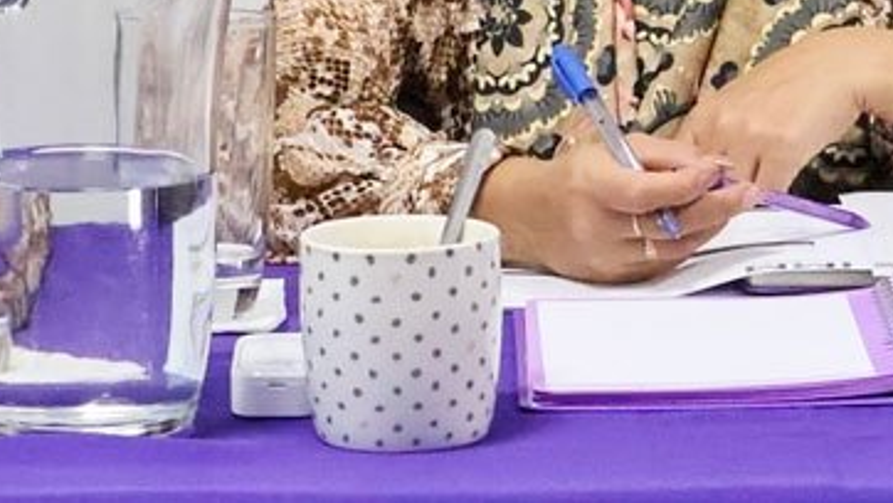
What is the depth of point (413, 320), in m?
2.66
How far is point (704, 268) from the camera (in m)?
2.93
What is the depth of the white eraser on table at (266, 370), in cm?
270.9
